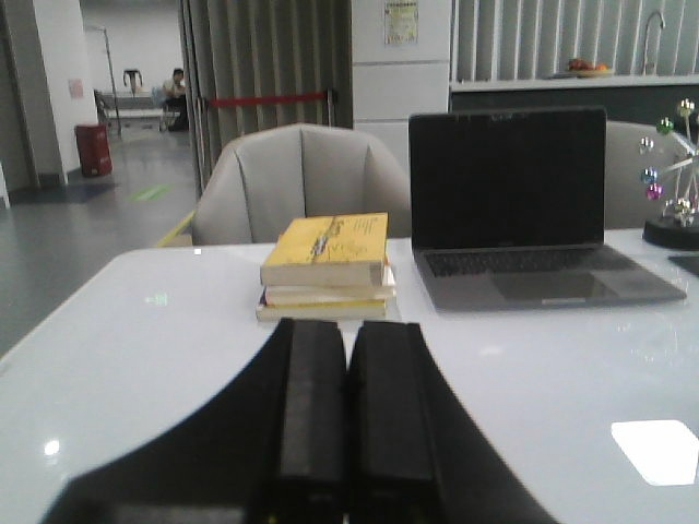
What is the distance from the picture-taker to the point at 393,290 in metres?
0.64

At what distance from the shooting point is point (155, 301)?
69.7cm

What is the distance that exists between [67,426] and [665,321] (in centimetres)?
60.5

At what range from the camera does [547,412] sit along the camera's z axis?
17.66 inches

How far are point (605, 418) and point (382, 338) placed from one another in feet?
1.34

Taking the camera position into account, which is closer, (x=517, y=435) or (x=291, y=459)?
(x=291, y=459)

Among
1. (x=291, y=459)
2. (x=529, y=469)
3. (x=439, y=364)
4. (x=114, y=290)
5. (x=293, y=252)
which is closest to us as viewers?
(x=291, y=459)

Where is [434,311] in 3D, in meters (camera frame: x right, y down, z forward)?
(0.101, 0.089, 0.644)

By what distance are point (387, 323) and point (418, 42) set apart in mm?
3335

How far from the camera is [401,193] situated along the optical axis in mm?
1113

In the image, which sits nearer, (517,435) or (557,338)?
(517,435)

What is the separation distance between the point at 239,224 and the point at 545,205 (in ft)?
2.00

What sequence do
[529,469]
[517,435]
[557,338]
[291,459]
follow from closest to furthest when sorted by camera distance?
1. [291,459]
2. [529,469]
3. [517,435]
4. [557,338]

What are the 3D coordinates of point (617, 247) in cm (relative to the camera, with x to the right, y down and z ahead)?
(42.1, 1.5, 85.1)

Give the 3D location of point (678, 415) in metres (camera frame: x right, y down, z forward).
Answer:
(0.266, 0.144, 0.438)

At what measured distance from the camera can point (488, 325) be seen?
1.979ft

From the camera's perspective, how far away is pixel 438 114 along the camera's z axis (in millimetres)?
815

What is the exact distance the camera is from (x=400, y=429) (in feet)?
0.26

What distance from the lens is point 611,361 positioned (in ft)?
1.71

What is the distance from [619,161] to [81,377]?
105.3 cm

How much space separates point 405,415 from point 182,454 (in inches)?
1.31

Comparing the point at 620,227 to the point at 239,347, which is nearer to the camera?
the point at 239,347

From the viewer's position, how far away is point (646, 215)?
3.503ft
